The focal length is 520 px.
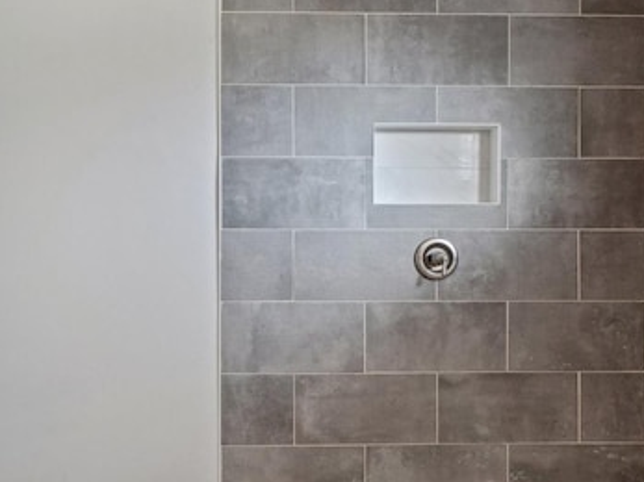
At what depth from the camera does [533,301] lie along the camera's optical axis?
7.07 ft

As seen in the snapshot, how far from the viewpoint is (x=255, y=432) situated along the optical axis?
79.6 inches

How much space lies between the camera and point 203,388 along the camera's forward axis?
201 cm

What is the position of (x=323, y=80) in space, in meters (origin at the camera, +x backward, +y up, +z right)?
(-2.08, 0.63, 0.00)

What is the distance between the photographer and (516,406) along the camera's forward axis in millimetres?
2138

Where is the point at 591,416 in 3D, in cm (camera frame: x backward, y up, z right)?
(-218, -70, 106)

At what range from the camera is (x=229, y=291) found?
2.03 m

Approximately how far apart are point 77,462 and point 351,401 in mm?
1121

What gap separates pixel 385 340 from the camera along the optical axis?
209 cm

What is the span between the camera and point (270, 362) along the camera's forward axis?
204cm

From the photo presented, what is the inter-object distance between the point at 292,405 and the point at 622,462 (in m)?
1.34

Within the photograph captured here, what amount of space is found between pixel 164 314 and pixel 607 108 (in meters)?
1.95

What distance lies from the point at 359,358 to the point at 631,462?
1168mm

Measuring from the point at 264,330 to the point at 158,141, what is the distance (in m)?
0.87

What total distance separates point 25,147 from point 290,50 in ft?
3.68

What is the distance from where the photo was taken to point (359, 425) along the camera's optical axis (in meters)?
2.06

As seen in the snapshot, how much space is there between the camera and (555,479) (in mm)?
2150

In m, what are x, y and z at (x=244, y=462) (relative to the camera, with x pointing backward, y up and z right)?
(-2.01, -0.89, -0.32)
